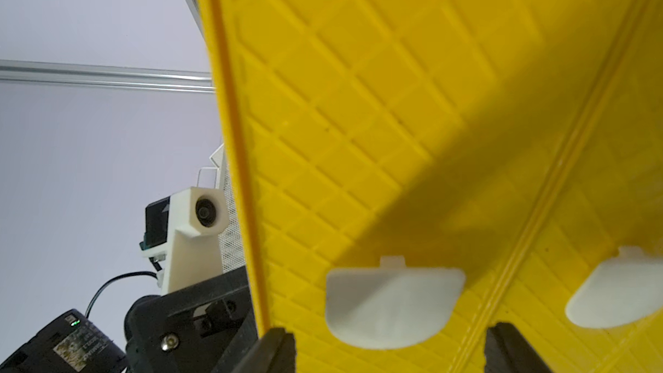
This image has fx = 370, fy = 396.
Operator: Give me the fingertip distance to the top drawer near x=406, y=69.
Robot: Estimated at 0.069m.
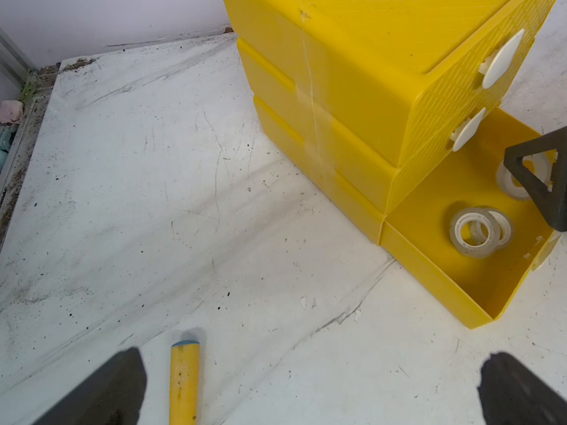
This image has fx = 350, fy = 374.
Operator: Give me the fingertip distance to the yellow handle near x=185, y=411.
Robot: Estimated at 0.274m.
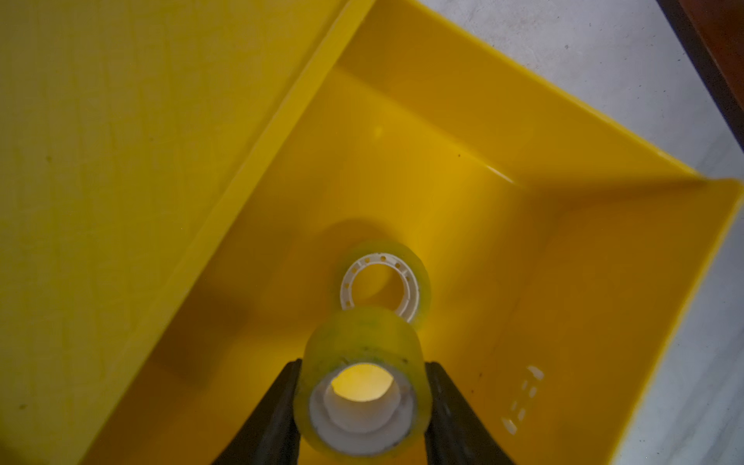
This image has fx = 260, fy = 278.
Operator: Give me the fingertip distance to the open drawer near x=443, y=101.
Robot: Estimated at 0.113m.
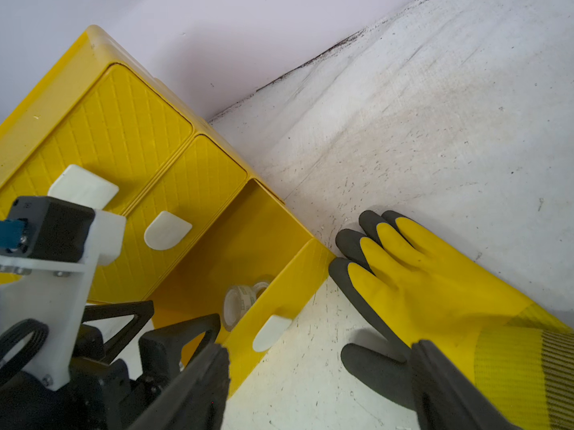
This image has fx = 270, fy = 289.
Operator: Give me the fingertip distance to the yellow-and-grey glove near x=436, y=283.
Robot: Estimated at 0.160m.
